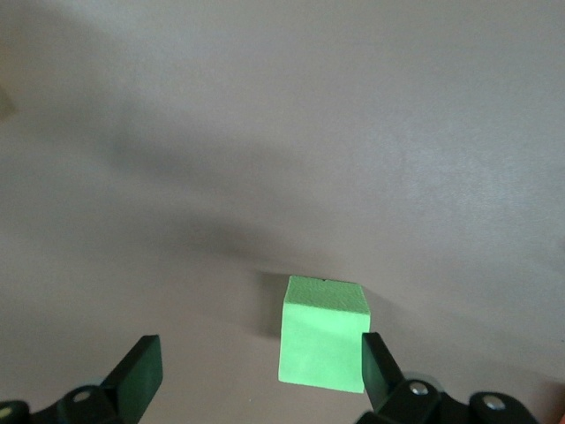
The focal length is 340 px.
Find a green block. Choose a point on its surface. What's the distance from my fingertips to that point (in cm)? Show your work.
Where the fingertips would meet: at (261, 337), depth ≈ 16.4 cm
Green block: at (324, 344), depth ≈ 23.5 cm
Forward = object depth - fingertip depth = 23.5 - 16.4 = 7.1 cm
Right of the fingertips ≈ 3.8 cm
Down from the fingertips ≈ 3.1 cm
Distance = sqrt(forward^2 + right^2 + down^2) = sqrt(7.1^2 + 3.8^2 + 3.1^2) = 8.6 cm
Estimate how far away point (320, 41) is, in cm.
25.9
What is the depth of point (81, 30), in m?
0.277
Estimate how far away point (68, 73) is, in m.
0.283
